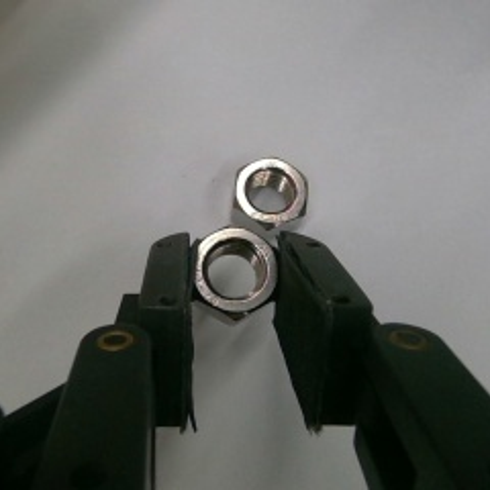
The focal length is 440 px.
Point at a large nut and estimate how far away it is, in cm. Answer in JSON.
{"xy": [268, 174], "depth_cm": 13.1}
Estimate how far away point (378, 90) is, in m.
0.149
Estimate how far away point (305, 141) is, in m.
0.142
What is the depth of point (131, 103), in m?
0.147
